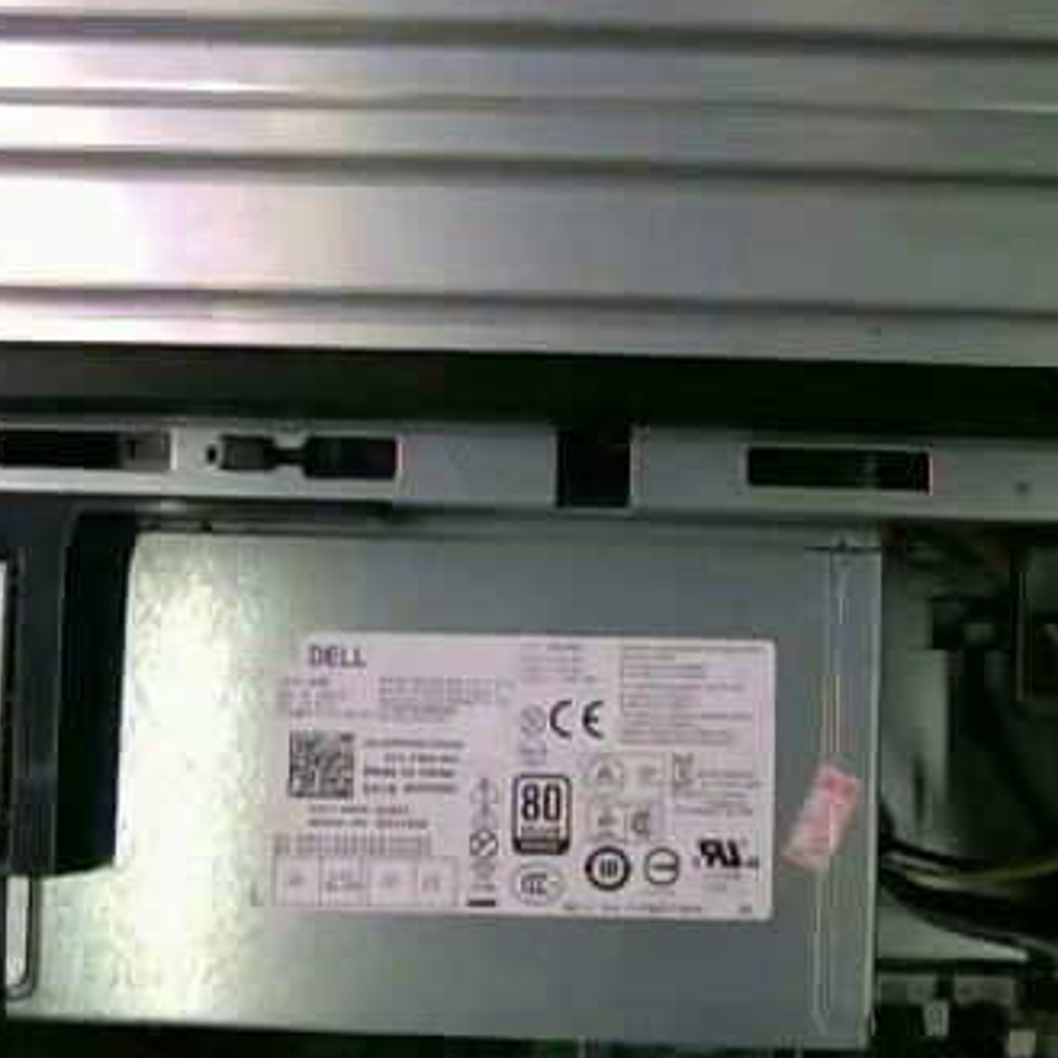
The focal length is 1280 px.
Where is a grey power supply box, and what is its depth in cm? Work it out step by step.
Location: (467, 779)
Edges: (120, 764), (855, 791)
Span in pixels = √((855 − 120)² + (791 − 764)²) = 735 px
Physical span ≈ 11.4 cm
Depth = focal length × physical span ÷ span in pixels = 1280 × 11.4 ÷ 735 = 19.9 cm
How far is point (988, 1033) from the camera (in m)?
0.327
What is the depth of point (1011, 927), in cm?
33.2
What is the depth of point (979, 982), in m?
0.335
